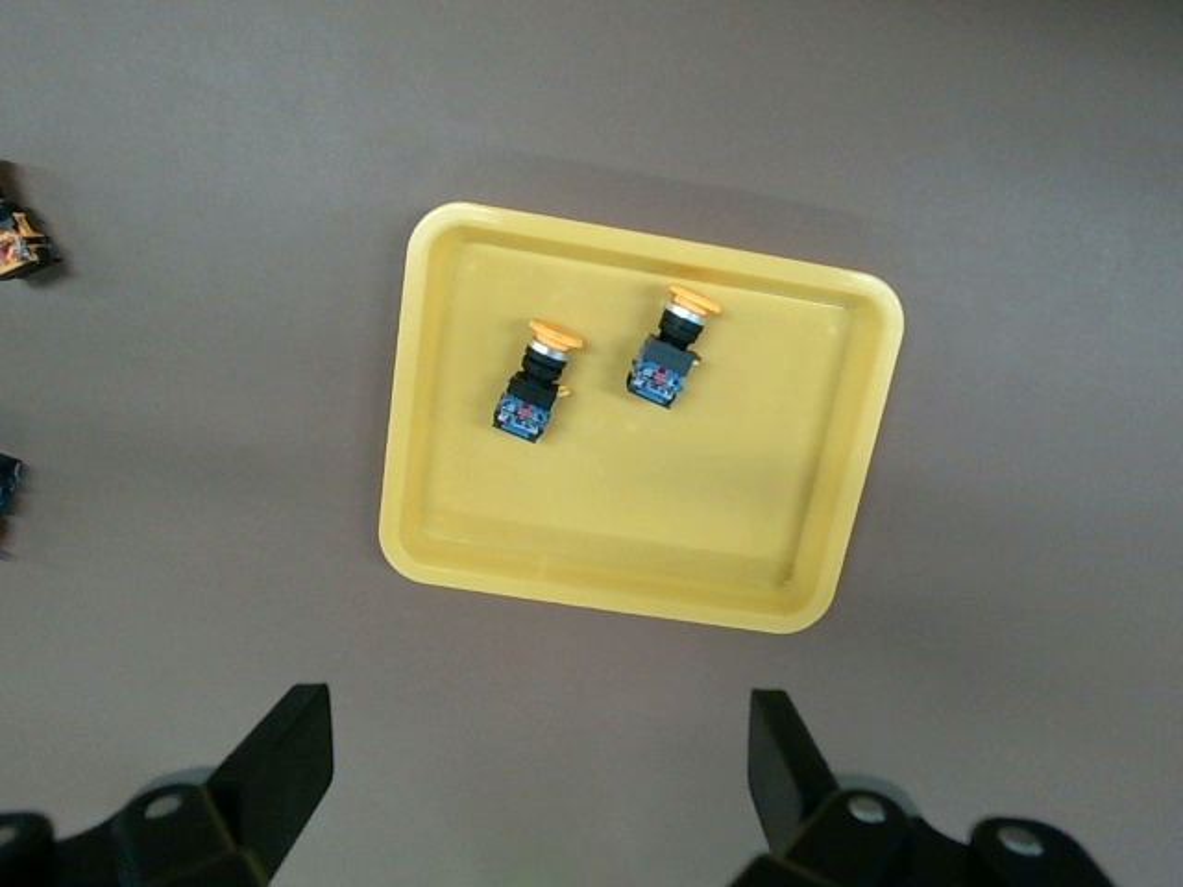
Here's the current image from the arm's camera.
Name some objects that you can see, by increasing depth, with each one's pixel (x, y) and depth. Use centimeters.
- small toy figure: [24, 250]; 45.8 cm
- small toy figure: [658, 374]; 48.0 cm
- small toy figure: [524, 411]; 48.3 cm
- small toy figure: [10, 468]; 51.1 cm
- yellow plastic tray: [734, 505]; 53.5 cm

